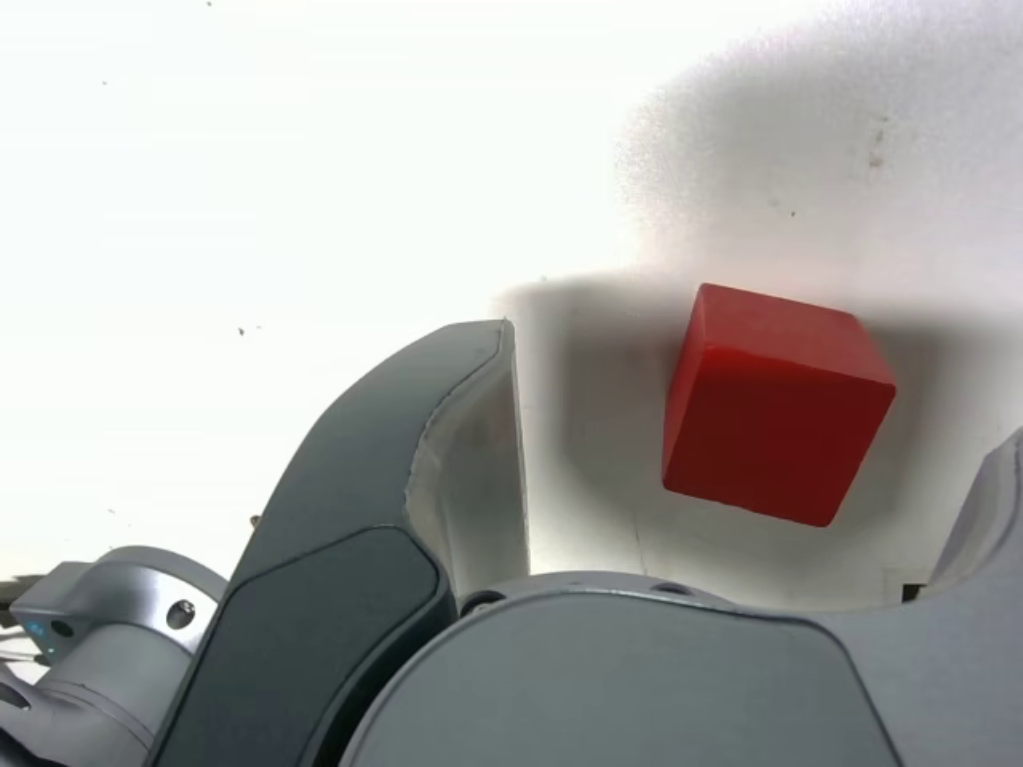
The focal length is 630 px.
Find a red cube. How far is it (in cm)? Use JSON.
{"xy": [772, 405], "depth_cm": 13.5}
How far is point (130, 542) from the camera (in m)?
0.280
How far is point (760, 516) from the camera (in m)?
0.195
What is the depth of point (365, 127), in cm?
16.6
